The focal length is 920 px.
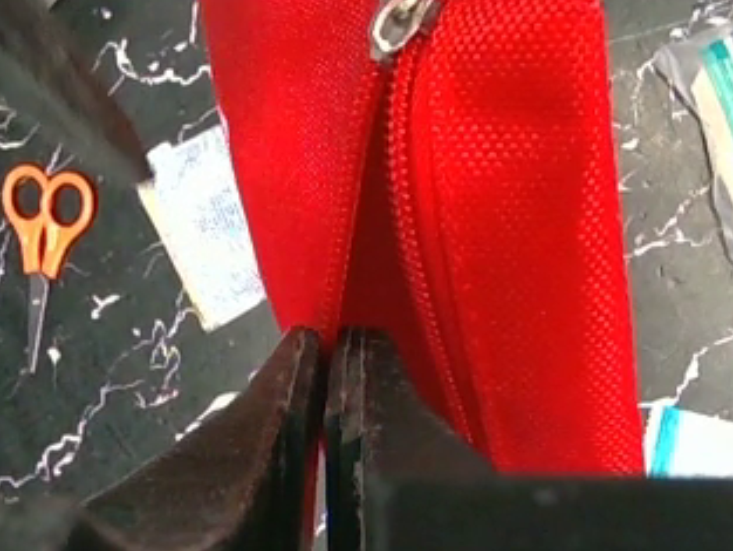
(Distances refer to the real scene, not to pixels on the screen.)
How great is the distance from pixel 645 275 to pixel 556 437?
0.717 ft

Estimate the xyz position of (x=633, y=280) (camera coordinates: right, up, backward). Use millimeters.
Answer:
(100, -2, -343)

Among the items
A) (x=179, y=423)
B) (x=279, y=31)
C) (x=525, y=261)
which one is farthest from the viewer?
(x=179, y=423)

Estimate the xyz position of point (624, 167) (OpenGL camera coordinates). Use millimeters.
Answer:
(96, 40, -340)

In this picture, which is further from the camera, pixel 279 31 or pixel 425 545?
pixel 279 31

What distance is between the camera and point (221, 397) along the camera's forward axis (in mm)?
394

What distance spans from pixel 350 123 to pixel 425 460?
0.057 meters

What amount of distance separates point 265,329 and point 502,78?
283mm

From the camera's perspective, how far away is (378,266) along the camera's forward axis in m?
0.130

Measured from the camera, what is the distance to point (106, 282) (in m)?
0.404

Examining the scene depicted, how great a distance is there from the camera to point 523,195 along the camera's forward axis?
0.391ft

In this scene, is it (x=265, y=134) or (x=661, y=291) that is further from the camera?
(x=661, y=291)

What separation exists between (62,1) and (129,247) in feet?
0.366

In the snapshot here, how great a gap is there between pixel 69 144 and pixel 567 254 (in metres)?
0.075

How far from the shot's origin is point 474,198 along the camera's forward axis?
0.118 meters

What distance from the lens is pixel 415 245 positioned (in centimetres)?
12.0

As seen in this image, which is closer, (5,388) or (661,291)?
(661,291)

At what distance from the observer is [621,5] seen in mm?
335

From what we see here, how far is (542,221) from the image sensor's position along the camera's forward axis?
121mm

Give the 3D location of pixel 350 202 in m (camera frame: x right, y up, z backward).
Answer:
(-0.002, 0.010, -0.128)

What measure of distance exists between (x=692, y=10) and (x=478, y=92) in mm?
252

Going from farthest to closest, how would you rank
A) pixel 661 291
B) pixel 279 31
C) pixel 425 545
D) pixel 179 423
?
pixel 179 423, pixel 661 291, pixel 279 31, pixel 425 545

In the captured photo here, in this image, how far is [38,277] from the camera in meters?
0.412
